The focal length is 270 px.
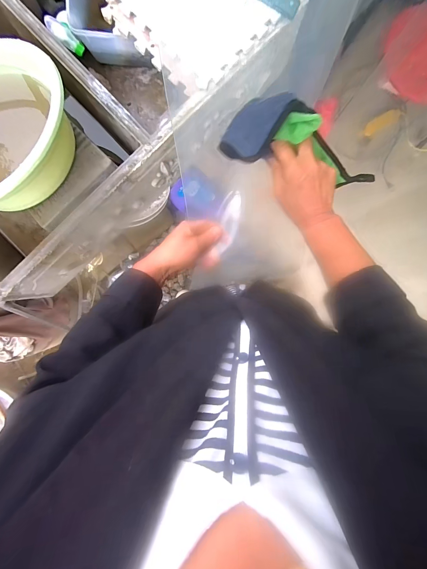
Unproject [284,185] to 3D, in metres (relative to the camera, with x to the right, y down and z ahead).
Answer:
(0.099, -0.139, 0.382)

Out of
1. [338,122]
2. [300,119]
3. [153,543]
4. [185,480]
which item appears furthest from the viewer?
[338,122]

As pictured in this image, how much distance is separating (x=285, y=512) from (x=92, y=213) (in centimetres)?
66.0

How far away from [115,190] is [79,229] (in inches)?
5.03

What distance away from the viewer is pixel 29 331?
46.72 inches

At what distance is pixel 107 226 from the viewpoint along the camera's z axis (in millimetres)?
724

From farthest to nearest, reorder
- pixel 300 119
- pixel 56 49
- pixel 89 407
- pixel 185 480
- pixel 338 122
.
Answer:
1. pixel 338 122
2. pixel 56 49
3. pixel 300 119
4. pixel 89 407
5. pixel 185 480

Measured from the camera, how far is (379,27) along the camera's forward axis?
1068 millimetres

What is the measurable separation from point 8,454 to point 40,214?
0.581m

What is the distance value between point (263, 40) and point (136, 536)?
847mm

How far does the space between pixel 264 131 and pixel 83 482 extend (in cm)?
38.3

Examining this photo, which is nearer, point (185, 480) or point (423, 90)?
point (185, 480)

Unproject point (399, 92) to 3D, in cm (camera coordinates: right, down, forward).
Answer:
(78.1, -81.0, 115.2)

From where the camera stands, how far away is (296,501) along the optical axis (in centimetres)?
15.0

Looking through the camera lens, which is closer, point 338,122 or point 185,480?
point 185,480

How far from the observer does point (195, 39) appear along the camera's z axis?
0.625 metres

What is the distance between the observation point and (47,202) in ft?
2.069

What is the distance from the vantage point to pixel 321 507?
146 mm

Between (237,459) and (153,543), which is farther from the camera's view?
(237,459)

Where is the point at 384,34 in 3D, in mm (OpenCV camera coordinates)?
(673, -982, 1074)

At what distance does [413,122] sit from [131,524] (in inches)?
67.01

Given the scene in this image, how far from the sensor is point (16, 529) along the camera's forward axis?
0.482 feet

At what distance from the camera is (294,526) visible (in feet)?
0.450
